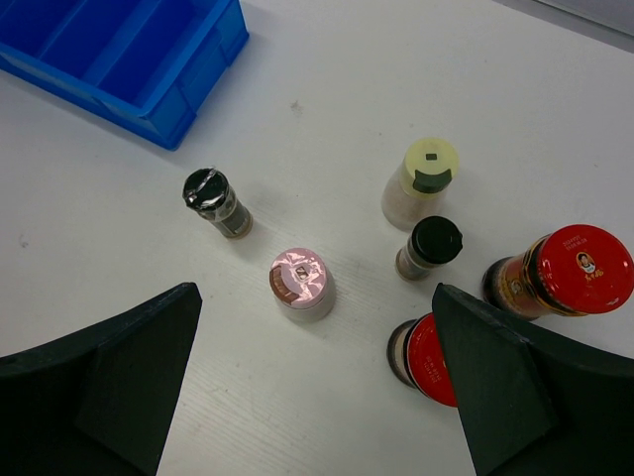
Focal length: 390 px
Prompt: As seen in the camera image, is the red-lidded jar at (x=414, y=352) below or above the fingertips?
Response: The red-lidded jar at (x=414, y=352) appears below the fingertips in the camera image.

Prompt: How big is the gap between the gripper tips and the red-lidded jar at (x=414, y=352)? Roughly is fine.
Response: 15 cm away.

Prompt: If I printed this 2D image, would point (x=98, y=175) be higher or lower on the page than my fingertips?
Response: In the 2D image, point (x=98, y=175) appears higher than the fingertips.

